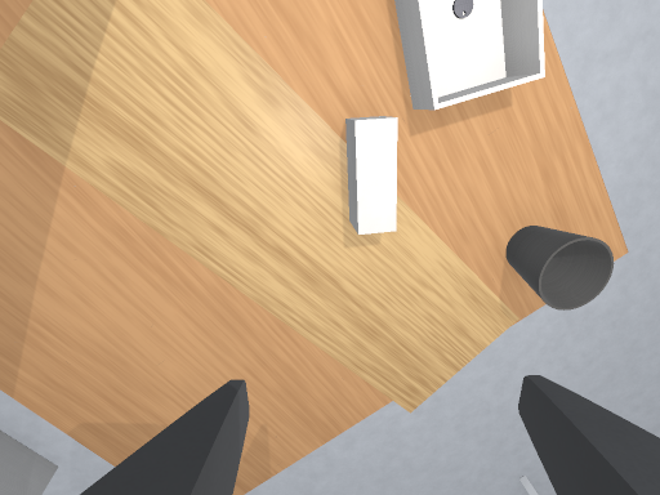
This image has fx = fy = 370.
> In the wrist view, how should the gripper be shifted to sit in line with the bin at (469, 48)?
A: left by 12.7 cm, then down by 12.6 cm B: right by 12.7 cm, then down by 12.6 cm C: right by 12.7 cm, then up by 12.6 cm D: left by 12.7 cm, then up by 12.6 cm
C
> How far is it, along the gripper's heading, from the fingertips to the bin?
A: 68.0 cm B: 36.3 cm C: 19.4 cm D: 10.4 cm
B
> The gripper must shift which way to line up with the point at (93, 205), left or right?
A: left B: right
A
> Up-down offset from the TCP line to the block, per the wrist camera?
up by 0.6 cm
> Tell me the sideways offset of the point at (111, 92) relative to the end effector.
A: right by 23.3 cm B: left by 23.3 cm
B
